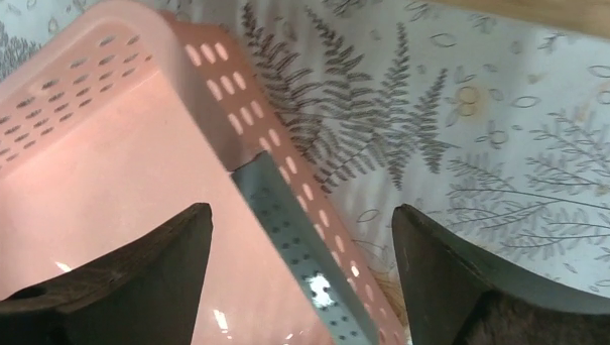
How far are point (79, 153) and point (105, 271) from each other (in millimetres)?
186

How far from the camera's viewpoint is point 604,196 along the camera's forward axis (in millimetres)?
197

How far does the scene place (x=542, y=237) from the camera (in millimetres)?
209

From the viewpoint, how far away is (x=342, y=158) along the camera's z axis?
0.217 m

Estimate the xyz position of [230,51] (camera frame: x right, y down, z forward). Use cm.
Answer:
(-3.3, -5.3, 19.1)

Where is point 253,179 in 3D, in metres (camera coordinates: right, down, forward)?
(-0.016, 0.002, 0.137)

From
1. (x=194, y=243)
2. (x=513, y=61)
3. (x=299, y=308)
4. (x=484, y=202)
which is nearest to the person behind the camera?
(x=194, y=243)

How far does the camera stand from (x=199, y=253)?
13.2 centimetres

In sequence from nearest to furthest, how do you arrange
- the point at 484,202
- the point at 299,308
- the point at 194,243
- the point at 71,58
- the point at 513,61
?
1. the point at 194,243
2. the point at 71,58
3. the point at 513,61
4. the point at 484,202
5. the point at 299,308

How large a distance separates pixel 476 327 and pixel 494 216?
14.6cm

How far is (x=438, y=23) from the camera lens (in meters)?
0.187

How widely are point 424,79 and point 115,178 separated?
0.175 metres

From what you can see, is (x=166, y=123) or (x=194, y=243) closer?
(x=194, y=243)

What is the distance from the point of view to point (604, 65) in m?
0.178

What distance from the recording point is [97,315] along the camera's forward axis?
0.227 ft

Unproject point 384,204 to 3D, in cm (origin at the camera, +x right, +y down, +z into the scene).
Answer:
(4.0, 1.6, 22.1)

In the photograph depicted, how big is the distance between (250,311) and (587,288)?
0.178 m

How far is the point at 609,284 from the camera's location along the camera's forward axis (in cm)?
21.1

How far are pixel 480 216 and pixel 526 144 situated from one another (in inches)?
1.59

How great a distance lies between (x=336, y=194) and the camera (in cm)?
22.4

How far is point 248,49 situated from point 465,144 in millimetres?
112

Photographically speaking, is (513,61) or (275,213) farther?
(513,61)

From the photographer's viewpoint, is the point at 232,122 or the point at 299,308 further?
the point at 299,308
